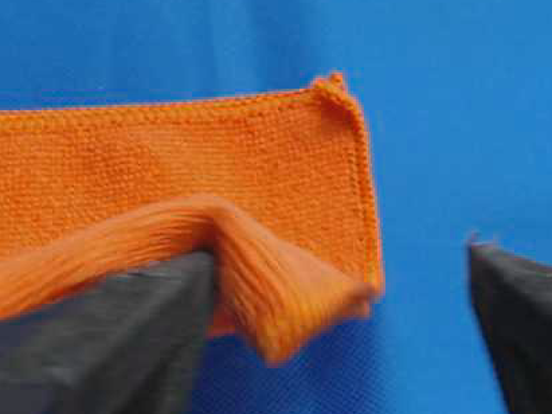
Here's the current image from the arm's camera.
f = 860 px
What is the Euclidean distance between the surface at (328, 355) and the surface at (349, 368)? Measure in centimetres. My estimate is 0.7 centimetres.
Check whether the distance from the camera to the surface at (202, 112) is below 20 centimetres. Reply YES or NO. NO
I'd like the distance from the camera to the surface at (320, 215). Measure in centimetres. About 23.3 centimetres from the camera.
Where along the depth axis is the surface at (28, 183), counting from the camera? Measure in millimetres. Maybe 235 millimetres.
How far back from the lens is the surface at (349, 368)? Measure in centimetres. It's about 22.2 centimetres away.
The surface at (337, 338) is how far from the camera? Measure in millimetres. That's 225 millimetres.
